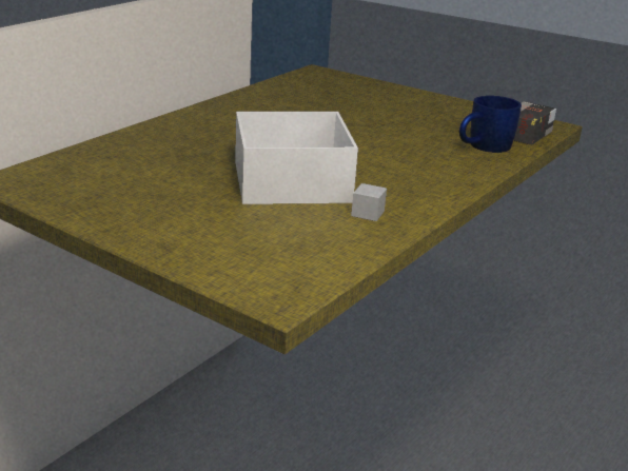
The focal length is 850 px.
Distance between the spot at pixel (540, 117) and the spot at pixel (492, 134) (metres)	0.11
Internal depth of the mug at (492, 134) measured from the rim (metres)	0.06
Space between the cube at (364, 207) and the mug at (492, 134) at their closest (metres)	0.26
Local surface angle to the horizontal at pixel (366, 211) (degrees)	90
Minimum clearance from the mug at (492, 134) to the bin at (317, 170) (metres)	0.20
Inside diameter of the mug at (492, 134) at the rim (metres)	0.06
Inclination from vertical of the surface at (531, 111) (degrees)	90
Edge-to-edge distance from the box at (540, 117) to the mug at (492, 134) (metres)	0.01
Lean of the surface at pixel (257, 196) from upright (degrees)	0
